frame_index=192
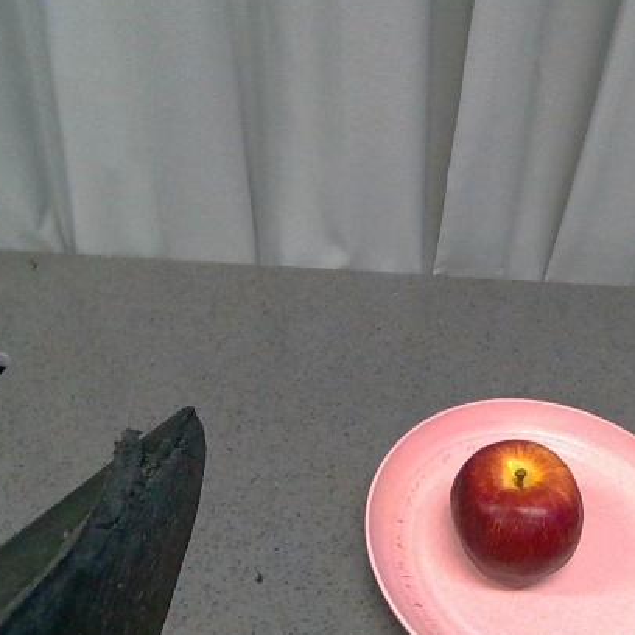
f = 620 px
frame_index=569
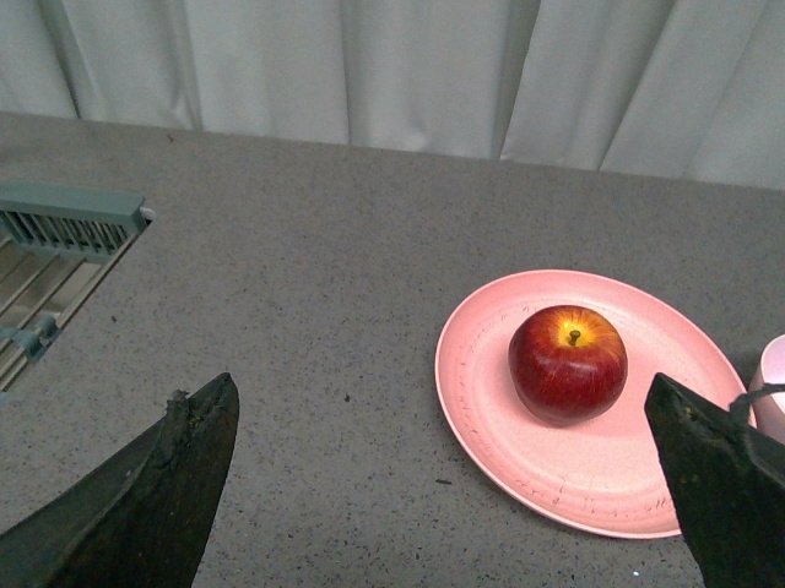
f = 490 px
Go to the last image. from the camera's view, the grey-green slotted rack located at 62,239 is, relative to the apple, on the left.
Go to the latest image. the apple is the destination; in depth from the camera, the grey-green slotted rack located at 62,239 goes closer
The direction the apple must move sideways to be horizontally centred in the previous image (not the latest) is left.
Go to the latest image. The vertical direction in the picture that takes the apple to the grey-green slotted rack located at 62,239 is up.
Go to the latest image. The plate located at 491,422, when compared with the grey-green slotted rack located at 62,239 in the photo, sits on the right.
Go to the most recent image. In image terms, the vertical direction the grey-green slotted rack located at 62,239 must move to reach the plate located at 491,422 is down.
